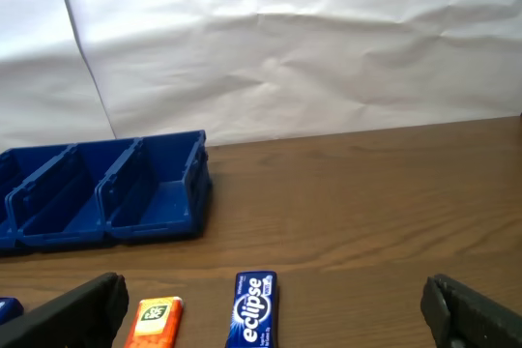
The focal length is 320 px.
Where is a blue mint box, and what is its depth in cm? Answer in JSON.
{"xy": [255, 303], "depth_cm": 26.7}
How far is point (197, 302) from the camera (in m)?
0.304
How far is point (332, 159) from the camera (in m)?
0.539
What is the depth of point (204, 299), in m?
0.306
